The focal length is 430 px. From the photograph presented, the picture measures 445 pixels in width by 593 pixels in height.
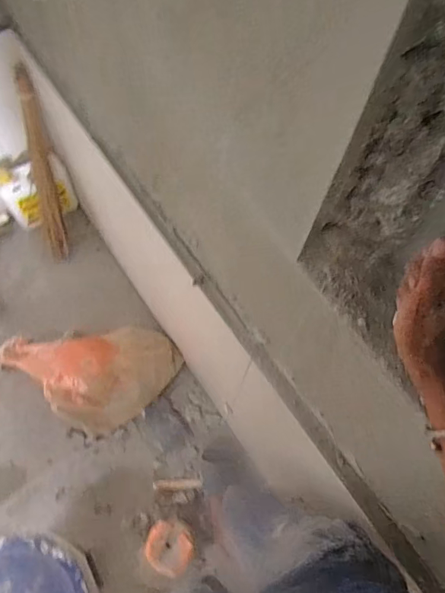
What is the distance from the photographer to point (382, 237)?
456 millimetres

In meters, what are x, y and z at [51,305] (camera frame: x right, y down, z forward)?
(-0.611, 0.031, 1.556)

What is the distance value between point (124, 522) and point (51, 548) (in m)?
0.343

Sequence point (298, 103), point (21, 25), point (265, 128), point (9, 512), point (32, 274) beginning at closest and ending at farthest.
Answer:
point (298, 103) < point (265, 128) < point (21, 25) < point (9, 512) < point (32, 274)

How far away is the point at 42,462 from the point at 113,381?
32.5 centimetres

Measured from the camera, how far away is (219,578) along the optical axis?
3.668 ft

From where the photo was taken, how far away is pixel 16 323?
1.486 meters

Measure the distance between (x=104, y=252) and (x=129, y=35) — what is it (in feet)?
3.507

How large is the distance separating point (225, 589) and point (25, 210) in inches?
50.06

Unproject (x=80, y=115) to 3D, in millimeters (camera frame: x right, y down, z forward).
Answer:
(-314, -402, 966)

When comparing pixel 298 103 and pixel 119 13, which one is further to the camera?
pixel 119 13

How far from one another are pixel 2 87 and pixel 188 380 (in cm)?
100.9

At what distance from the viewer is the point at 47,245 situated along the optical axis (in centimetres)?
152.0

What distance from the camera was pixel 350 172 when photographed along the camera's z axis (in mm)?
381

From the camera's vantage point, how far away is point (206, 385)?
4.209 feet

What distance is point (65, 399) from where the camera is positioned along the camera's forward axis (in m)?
1.187

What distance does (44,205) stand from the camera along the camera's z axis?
4.657 feet

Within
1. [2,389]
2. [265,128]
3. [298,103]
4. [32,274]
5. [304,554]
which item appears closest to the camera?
[298,103]

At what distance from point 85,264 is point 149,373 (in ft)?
1.787

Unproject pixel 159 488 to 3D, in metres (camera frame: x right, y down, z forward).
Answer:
(-0.173, 0.532, 1.201)

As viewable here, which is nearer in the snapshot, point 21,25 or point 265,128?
point 265,128

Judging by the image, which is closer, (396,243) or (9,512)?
(396,243)

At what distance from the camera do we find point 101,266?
5.255 ft
